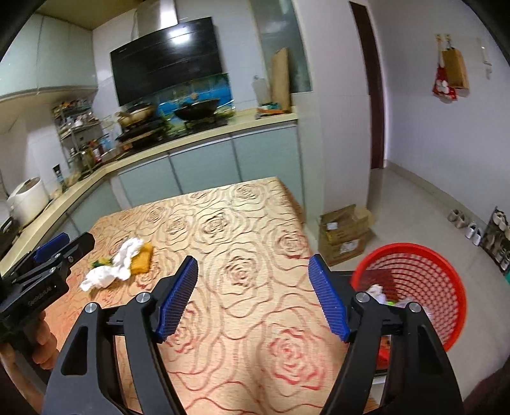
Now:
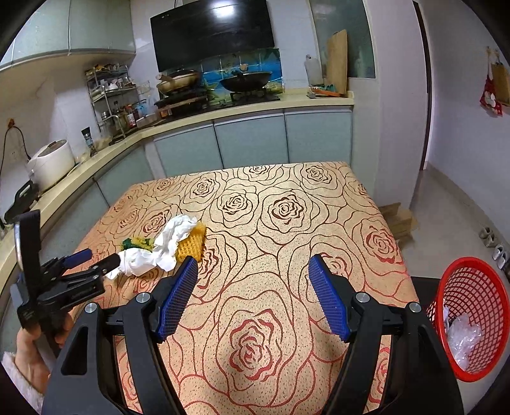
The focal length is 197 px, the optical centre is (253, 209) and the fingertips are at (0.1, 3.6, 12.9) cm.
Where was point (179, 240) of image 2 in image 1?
[131, 257]
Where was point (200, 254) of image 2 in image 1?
[147, 266]
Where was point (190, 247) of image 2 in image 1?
[140, 261]
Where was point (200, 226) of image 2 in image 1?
[148, 246]
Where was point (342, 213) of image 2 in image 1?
[259, 222]
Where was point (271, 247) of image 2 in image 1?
[199, 256]
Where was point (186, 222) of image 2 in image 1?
[136, 242]
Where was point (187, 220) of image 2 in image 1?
[137, 241]
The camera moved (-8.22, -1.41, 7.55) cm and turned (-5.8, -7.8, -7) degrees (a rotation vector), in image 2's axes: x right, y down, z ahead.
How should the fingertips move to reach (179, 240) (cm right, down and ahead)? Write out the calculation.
Same point in image 1: (131, 257)
Lens distortion: too large to triangulate
Depth by eye: about 26.1 cm
Right of the camera: about -10.4 cm
Down from the camera: about 4.4 cm
From the fingertips = (right, down, depth) - fingertips = (-10.4, 4.4, 26.1) - (0.1, 3.6, 12.9) = (-10.5, 0.8, 13.2) cm
Would the fingertips close on that exact spot? no
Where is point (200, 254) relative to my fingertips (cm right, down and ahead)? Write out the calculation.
Same point in image 1: (147, 266)
Lens distortion: too large to triangulate
Depth by eye: about 26.8 cm
Right of the camera: about -7.5 cm
Down from the camera: about 6.4 cm
From the fingertips = (right, down, depth) - fingertips = (-7.5, 6.4, 26.8) - (0.1, 3.6, 12.9) = (-7.6, 2.8, 13.9) cm
Would the fingertips close on that exact spot? no
